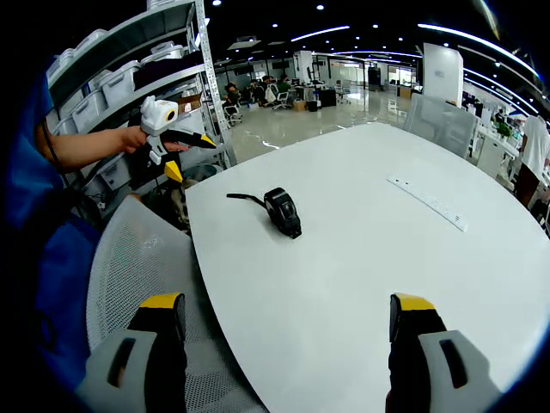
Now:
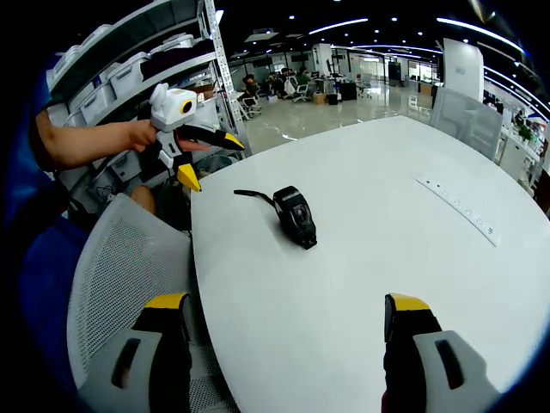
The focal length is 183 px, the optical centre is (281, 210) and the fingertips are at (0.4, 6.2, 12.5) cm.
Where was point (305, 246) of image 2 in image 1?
[292, 236]
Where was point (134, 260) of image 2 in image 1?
[143, 256]
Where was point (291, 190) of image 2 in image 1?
[279, 191]
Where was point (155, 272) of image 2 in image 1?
[162, 268]
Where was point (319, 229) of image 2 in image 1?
[303, 222]
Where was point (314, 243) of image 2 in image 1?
[300, 233]
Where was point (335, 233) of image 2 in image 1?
[320, 229]
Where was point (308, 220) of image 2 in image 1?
[293, 214]
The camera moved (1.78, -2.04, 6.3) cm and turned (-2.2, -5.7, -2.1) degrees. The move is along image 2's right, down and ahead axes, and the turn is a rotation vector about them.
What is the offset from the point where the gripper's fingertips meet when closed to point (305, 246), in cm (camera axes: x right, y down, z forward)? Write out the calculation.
Match in image 1: (292, 236)
Lens distortion: small
Corrected for the turn = (292, 236) rotated by (2.2, 5.7, 2.1) degrees = (310, 230)
Shift in y = 230 - 246 = -16 px
Pixels from centre = 230 - 210 = 20 px
Depth = (focal length · move down - pixels from centre · move ahead) / shift = (183 · (-2.04) - 20 · 6.3) / (-16) = (-373.32 - 126) / (-16) = -499.32 / (-16) = 31.2 cm
Right of the camera = (x - centre x) · depth / focal length = (305 - 281) · 31.2 / 183 = 4.1 cm
Down from the camera = (y - centre y) · depth / focal length = (246 - 210) · 31.2 / 183 = 6.1 cm
From the fingertips = (right, down, depth) - fingertips = (4.1, 6.1, 31.2) - (0.4, 6.2, 12.5) = (3.7, -0.1, 18.7) cm
Between the fingers? no
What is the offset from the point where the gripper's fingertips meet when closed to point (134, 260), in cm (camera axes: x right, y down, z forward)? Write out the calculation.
Match in image 1: (143, 256)
Lens distortion: too large to triangulate
Estimated depth ≈ 22.0 cm
Right of the camera ≈ -24.2 cm
Down from the camera ≈ 8.1 cm
From the fingertips = (right, down, depth) - fingertips = (-24.2, 8.1, 22.0) - (0.4, 6.2, 12.5) = (-24.6, 1.9, 9.5) cm
Between the fingers? no
